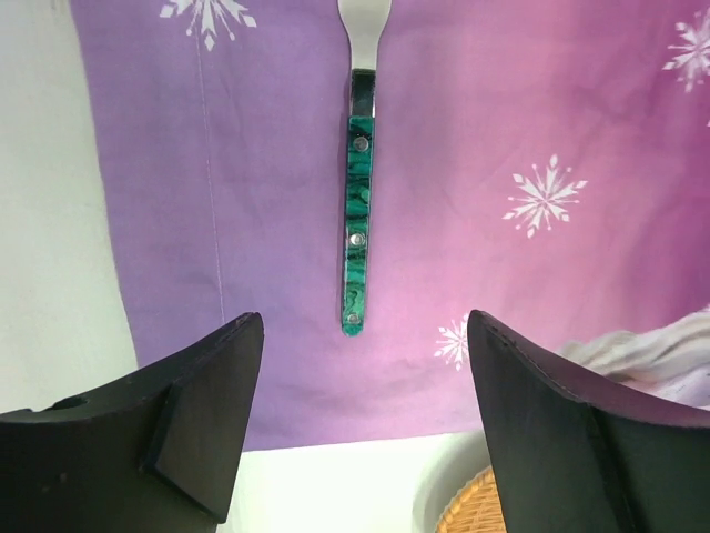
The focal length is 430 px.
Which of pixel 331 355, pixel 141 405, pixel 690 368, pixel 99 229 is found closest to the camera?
pixel 141 405

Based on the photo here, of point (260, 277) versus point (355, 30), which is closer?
point (355, 30)

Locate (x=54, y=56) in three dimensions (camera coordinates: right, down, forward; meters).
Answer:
(-0.125, -0.086, 0.176)

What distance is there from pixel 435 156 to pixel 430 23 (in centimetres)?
5.8

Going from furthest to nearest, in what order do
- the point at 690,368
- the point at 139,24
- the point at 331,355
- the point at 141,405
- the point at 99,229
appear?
the point at 690,368 > the point at 331,355 > the point at 99,229 > the point at 139,24 > the point at 141,405

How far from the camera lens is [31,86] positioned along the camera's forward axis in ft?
0.586

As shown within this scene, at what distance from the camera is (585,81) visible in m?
0.207

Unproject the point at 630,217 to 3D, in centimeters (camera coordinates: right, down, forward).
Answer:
(15.0, -2.8, 23.8)

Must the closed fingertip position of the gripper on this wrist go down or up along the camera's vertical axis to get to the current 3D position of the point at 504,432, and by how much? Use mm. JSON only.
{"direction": "down", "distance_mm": 23}

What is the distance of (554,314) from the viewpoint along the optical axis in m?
0.259

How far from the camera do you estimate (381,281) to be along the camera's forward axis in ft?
0.770

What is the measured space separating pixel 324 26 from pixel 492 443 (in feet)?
0.567

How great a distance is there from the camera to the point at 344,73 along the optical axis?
0.630 feet

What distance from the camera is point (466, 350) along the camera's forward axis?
261 millimetres

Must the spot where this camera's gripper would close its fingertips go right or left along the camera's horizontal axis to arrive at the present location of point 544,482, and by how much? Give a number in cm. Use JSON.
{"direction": "right", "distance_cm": 3.5}

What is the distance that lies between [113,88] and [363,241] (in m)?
0.129

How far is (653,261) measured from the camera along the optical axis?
0.831 ft

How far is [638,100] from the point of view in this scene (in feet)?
0.699

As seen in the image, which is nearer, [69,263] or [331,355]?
[69,263]

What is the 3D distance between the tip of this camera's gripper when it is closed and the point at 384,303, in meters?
0.092

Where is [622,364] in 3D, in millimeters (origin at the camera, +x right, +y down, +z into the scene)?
(171, 63, 279)

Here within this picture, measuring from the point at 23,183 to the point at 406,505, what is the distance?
30.1 centimetres

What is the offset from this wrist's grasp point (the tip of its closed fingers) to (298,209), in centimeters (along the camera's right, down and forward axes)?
(-3.1, -4.7, 6.3)

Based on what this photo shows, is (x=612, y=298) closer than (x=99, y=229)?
No

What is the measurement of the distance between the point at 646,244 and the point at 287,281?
0.205m

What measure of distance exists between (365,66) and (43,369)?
0.742 ft

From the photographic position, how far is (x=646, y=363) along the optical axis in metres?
0.282
